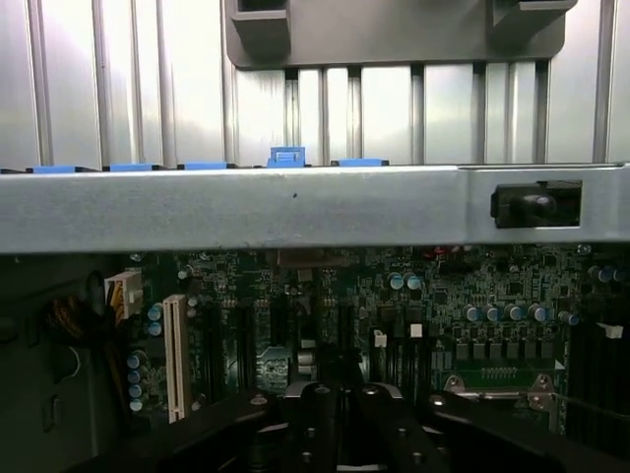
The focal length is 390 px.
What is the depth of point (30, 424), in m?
0.17
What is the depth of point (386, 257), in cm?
23.5
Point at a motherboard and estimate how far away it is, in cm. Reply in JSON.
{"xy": [473, 322], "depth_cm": 23.8}
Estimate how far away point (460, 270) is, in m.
0.23
